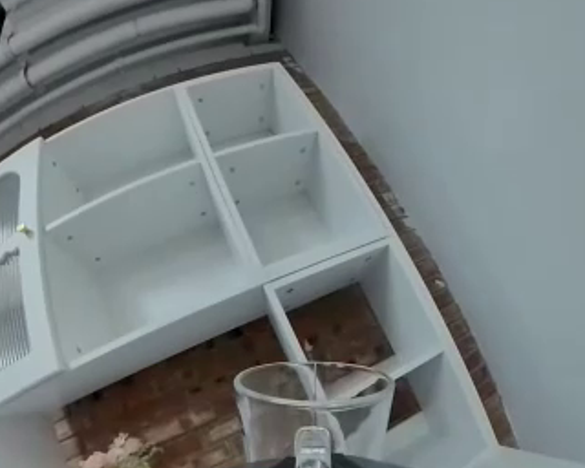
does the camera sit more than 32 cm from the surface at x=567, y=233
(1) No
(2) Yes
2

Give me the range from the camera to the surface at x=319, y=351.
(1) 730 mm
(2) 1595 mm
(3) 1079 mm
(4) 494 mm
1

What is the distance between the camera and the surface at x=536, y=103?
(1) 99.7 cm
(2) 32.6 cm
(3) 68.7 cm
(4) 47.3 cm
4

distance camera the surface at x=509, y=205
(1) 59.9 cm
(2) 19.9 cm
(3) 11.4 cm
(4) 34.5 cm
1

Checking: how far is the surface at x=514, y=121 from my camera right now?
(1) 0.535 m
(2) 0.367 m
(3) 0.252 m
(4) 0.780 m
1

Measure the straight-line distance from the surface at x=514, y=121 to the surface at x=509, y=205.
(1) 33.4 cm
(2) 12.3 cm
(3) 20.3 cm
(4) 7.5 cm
3

